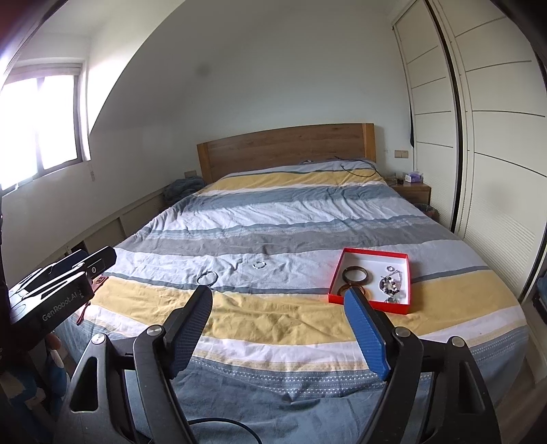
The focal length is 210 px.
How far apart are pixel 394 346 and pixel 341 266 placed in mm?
554

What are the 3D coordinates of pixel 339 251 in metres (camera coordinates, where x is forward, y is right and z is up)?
(0.685, 0.204, -0.062)

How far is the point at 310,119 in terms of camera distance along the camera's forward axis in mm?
1880

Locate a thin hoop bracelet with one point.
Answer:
[207,278]

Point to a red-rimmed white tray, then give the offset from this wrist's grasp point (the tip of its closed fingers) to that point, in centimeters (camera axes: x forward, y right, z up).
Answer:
(407, 262), offset (39.5, 37.0, -4.9)

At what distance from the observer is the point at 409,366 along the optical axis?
0.05 metres

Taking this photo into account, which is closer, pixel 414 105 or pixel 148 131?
pixel 414 105

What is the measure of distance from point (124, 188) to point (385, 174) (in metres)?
2.63

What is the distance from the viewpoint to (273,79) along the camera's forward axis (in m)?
1.75

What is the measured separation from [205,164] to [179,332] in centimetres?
235.2

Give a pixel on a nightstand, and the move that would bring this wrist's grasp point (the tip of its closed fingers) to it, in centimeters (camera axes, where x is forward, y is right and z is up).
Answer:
(412, 191), offset (153.9, 125.3, 42.8)

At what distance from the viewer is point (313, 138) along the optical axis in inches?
75.27

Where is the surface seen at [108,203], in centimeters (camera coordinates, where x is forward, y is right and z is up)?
(136.2, -146.4, 25.9)

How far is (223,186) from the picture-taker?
5.790ft

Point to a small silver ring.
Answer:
(258, 264)

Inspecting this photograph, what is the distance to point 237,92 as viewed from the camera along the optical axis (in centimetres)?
184.5

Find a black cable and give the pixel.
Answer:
[361, 176]

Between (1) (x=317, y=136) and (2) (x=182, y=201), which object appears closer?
(2) (x=182, y=201)

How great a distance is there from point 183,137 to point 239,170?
2.743 feet

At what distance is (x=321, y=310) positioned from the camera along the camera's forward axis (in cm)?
47.0

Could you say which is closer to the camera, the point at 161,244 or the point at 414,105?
the point at 161,244

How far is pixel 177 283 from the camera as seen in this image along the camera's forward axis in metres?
0.63
